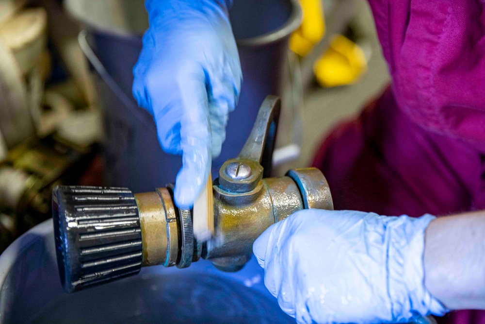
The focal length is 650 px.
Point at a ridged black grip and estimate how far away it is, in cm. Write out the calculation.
Location: (95, 235)
Edges: (92, 187), (99, 282)
Apparent size = √((99 - 92)² + (282 - 187)²) = 95 px
Real size ≈ 6.7 cm
Depth = focal length × real size / apparent size = 650 × 6.7 / 95 = 45.8 cm
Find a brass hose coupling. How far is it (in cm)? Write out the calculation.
Location: (167, 228)
Edges: (58, 253), (320, 173)
Apparent size = √((320 - 58)² + (253 - 173)²) = 274 px
Real size ≈ 20.1 cm
Depth = focal length × real size / apparent size = 650 × 20.1 / 274 = 47.7 cm
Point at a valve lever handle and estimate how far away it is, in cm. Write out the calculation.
Location: (253, 152)
Edges: (233, 192), (279, 98)
Apparent size = √((279 - 233)² + (192 - 98)²) = 105 px
Real size ≈ 8.3 cm
Depth = focal length × real size / apparent size = 650 × 8.3 / 105 = 51.4 cm
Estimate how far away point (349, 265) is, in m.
0.45
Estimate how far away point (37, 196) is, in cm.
69.5
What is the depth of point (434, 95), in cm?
55.0
